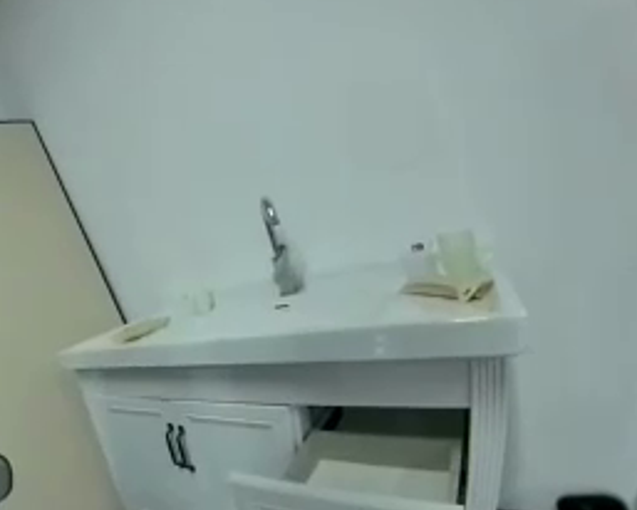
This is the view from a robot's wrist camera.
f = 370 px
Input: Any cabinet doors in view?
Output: yes
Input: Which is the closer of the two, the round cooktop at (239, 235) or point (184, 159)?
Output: can't see any round cooktop
